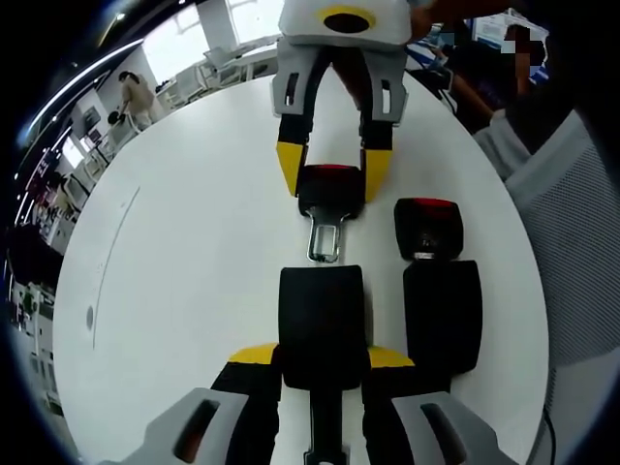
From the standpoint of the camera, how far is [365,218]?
0.170m

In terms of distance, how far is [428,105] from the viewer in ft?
0.872

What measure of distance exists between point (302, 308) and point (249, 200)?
0.130m

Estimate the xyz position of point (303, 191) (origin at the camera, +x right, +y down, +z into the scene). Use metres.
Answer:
(-0.013, -0.045, 0.162)

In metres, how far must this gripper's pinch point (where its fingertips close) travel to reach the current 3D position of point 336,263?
0.060

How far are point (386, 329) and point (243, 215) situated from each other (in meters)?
0.157

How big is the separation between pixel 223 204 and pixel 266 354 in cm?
16.1

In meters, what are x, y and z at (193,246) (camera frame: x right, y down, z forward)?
(-0.125, 0.000, 0.176)

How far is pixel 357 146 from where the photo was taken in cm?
21.4

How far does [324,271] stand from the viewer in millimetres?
119

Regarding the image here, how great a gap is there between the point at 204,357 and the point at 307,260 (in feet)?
0.388

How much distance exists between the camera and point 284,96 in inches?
4.84

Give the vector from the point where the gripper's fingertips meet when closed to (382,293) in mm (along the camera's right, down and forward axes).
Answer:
(41, -25, 25)

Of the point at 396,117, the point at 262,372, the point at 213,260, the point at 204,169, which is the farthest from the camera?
the point at 204,169

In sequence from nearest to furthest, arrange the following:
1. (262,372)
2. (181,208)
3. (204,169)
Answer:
(262,372)
(181,208)
(204,169)

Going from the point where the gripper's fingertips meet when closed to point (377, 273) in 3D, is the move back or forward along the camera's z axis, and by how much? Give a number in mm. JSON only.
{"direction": "forward", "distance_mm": 32}

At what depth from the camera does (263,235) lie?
0.565 ft

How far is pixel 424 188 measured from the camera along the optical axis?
17.9 cm

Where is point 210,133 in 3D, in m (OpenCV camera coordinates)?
(-0.190, -0.199, 0.281)

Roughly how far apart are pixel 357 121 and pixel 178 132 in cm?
38.8

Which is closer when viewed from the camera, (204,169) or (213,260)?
(213,260)

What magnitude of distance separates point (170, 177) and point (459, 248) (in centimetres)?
36.3

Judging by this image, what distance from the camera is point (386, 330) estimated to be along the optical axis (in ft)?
0.422

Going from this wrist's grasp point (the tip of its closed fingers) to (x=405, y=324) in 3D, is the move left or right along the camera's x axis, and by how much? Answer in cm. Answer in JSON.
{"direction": "right", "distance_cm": 5.7}

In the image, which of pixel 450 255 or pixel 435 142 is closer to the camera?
pixel 450 255

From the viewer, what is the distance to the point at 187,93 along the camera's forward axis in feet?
6.337
